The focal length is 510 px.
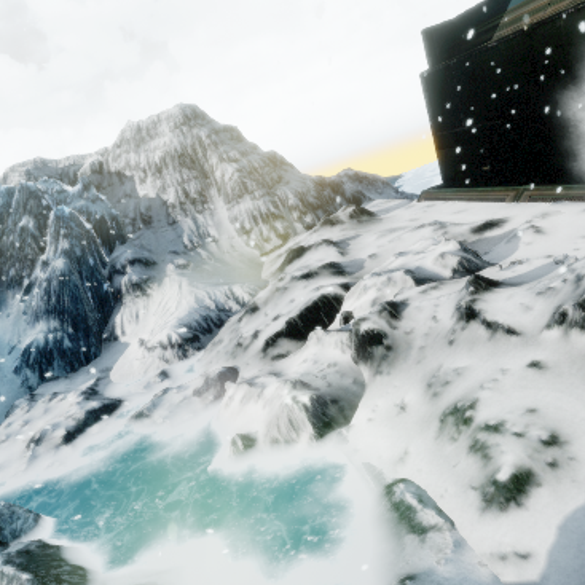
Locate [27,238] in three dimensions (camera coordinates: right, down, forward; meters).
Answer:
(-7.87, -1.59, 14.45)

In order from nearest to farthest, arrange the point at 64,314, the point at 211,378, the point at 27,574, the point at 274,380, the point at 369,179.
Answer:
1. the point at 27,574
2. the point at 274,380
3. the point at 211,378
4. the point at 64,314
5. the point at 369,179

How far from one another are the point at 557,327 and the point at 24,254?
1383 centimetres

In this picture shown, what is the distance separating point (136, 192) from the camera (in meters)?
16.4

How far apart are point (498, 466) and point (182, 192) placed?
13.0 metres

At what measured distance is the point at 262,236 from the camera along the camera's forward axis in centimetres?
1456

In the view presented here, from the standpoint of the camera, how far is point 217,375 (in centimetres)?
830

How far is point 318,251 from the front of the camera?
1146 centimetres

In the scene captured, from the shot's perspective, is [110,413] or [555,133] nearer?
[110,413]

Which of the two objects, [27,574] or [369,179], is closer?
[27,574]

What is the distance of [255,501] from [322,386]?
1.69 m

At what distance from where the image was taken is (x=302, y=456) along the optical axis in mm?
6075

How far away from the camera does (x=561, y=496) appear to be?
158 inches

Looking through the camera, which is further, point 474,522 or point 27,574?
point 27,574

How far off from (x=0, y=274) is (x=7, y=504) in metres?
9.73

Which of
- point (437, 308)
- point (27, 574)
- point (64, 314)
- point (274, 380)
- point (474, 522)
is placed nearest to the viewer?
point (474, 522)

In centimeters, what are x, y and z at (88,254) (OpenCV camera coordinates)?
(-570, -104, 1368)

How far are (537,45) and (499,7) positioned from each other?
7.40ft

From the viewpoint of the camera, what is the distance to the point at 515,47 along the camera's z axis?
10.2 metres

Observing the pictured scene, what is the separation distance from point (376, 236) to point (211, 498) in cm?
694

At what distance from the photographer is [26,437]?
8712mm

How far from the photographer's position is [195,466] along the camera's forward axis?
6814mm

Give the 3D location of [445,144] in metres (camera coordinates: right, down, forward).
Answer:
(3.62, -3.55, 13.17)
